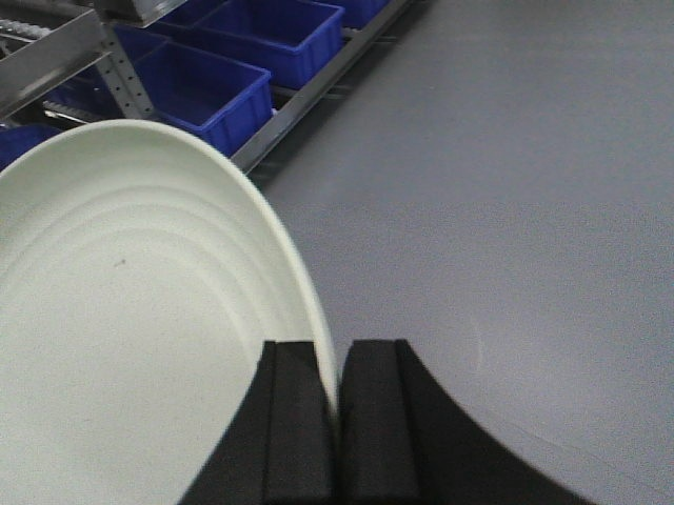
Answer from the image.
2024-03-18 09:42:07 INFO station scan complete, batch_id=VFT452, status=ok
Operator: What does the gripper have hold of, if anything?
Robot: A white plate
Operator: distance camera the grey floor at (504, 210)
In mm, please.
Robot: 1519 millimetres
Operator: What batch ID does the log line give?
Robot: VFT452
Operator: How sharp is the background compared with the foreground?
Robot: The background looks slightly soft and grainy, while the foreground is a bit clearer.
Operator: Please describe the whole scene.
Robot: A round, white plate-like object fills the lower left, up against dark gripper fingers at the bottom edge. Behind it is a plain grey floor, with blue bins and metal framing at the upper left.
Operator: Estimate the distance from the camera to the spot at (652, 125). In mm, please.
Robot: 1603 millimetres
